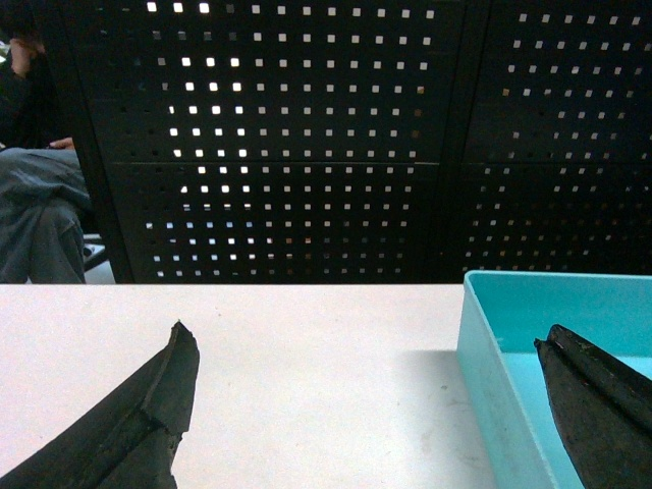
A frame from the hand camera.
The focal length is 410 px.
**Question:** How far would the fingers have to move in a straight line to touch the box?
**Answer:** 22.6 centimeters.

